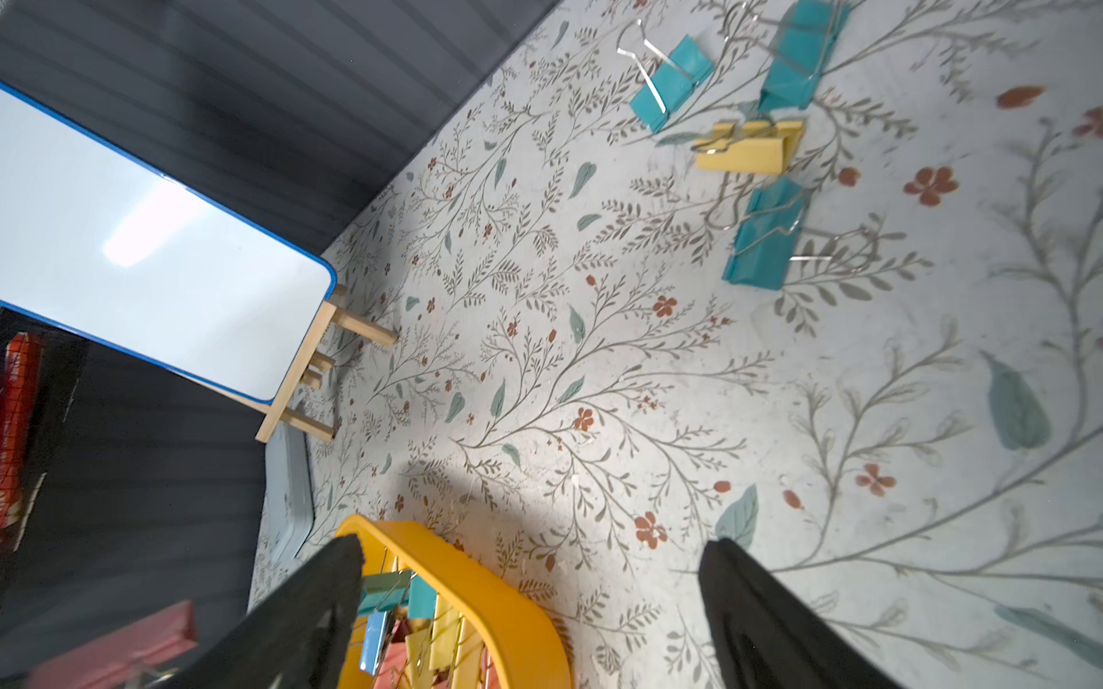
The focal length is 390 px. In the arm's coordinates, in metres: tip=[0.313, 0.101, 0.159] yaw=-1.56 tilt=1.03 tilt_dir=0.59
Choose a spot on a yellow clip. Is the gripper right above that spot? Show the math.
Yellow clip: pixel (756, 149)
Spot straight below the gripper: (730, 519)
Error right in the image ≈ 0.047 m
Error up in the image ≈ 0.178 m
Image right, in the arm's axes = (cos(yaw), sin(yaw)) = (cos(-1.56), sin(-1.56)) = (0.011, -1.000)
Image up, in the arm's axes = (-sin(yaw), cos(yaw)) = (1.000, 0.011)
Move = error right × image right + error up × image up = 0.047 × (0.011, -1.000) + 0.178 × (1.000, 0.011) = (0.179, -0.045) m
New position = tip + move = (0.313, 0.101) + (0.179, -0.045) = (0.492, 0.056) m
Length of the move = √(0.179² + (-0.045)²) = 0.185 m
Lined up (within 0.02 m)? 0.185 ≥ 0.02, so no
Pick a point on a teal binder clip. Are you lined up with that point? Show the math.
Teal binder clip: pixel (683, 70)
Spot straight below the gripper: (730, 519)
Error right in the image ≈ 0.017 m, after correcting for the viewing angle (in raw pixels, the point is left of the landing spot)
Error up in the image ≈ 0.261 m
Image right, in the arm's axes = (cos(yaw), sin(yaw)) = (cos(-1.56), sin(-1.56)) = (0.011, -1.000)
Image up, in the arm's axes = (-sin(yaw), cos(yaw)) = (1.000, 0.011)
Move = error right × image right + error up × image up = 0.017 × (0.011, -1.000) + 0.261 × (1.000, 0.011) = (0.261, -0.014) m
New position = tip + move = (0.313, 0.101) + (0.261, -0.014) = (0.574, 0.087) m
Length of the move = √(0.261² + (-0.014)²) = 0.261 m
Lined up (within 0.02 m)? 0.261 ≥ 0.02, so no
